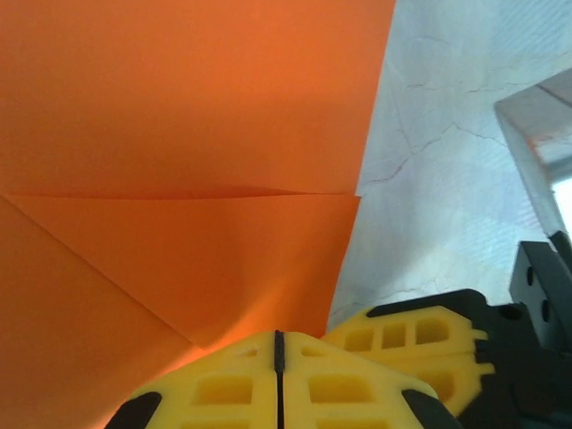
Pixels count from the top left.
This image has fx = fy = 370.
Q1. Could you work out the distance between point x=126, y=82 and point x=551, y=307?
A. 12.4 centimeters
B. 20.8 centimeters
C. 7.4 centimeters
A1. A.

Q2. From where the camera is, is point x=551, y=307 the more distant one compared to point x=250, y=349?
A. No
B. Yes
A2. B.

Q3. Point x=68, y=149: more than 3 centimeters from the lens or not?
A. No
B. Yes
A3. B.

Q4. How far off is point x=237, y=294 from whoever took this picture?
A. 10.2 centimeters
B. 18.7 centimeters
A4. A.

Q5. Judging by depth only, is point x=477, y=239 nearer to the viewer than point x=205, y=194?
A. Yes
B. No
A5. B.

